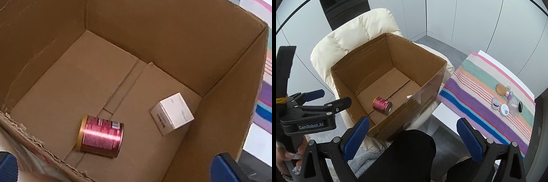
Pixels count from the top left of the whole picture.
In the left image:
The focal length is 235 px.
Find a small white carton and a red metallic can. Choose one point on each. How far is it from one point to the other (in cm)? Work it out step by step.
Small white carton: at (172, 114), depth ≈ 36.4 cm
Red metallic can: at (101, 136), depth ≈ 33.5 cm
Difference across the image ≈ 11.4 cm
Depth difference = 36.4 − 33.5 = 2.9 cm
Distance = √(difference across the image² + depth difference²) = √(11.4² + 2.9²) = 11.8 cm
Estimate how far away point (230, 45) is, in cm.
31.4
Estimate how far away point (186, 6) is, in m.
0.317
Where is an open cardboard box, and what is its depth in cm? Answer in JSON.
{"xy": [23, 12], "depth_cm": 30.3}
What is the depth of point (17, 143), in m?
0.310
